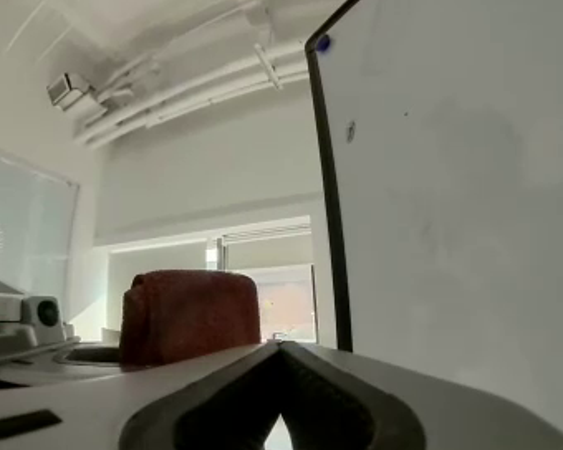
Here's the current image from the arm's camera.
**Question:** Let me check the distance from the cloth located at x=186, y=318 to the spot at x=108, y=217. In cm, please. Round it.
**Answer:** 273 cm.

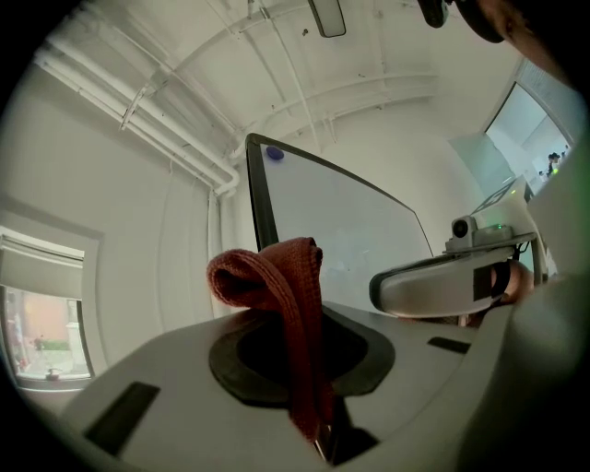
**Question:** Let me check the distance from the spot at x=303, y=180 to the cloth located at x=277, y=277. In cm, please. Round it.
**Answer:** 18 cm.

